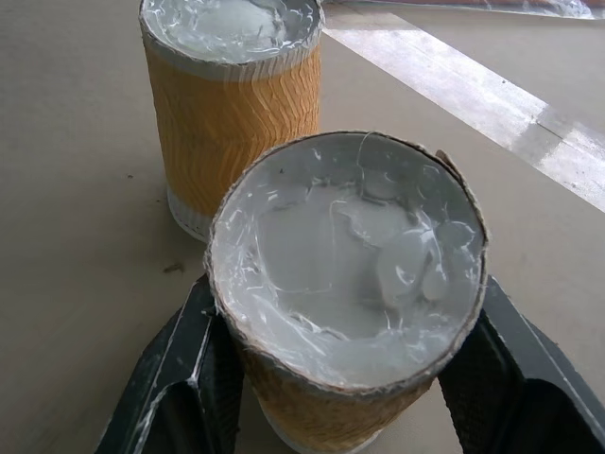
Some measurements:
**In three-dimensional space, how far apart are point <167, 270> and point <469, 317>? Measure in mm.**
116 mm

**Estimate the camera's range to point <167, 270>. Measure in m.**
0.15 m

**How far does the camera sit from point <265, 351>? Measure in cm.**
6 cm

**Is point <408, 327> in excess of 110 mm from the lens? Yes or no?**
No

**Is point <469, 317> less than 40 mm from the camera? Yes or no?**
No

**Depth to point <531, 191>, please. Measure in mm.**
189 mm

